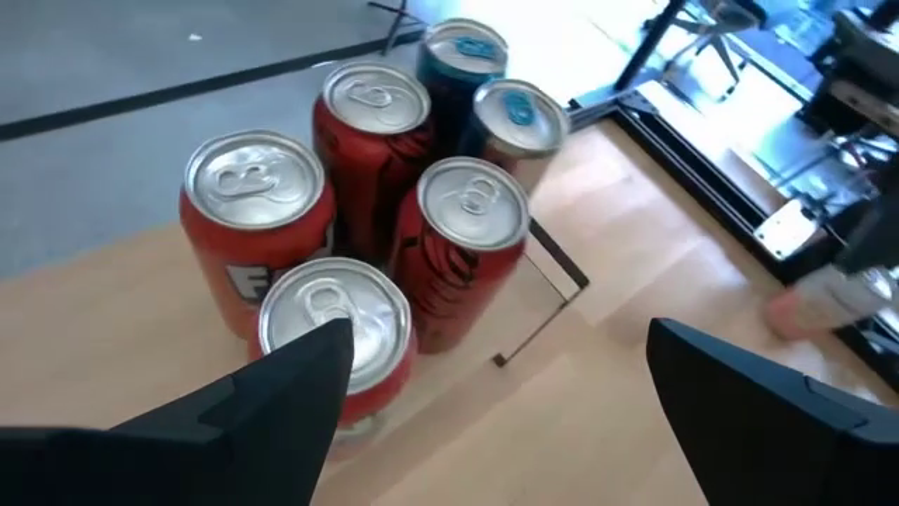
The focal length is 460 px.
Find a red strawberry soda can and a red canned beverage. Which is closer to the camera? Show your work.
Red strawberry soda can: pixel (372, 132), depth ~ 22.1 cm
Red canned beverage: pixel (257, 194), depth ~ 18.6 cm
Compare the depths: 18.6 < 22.1
Closer: red canned beverage
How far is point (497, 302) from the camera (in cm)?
33.1
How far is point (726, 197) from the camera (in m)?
0.698
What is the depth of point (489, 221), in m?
0.209
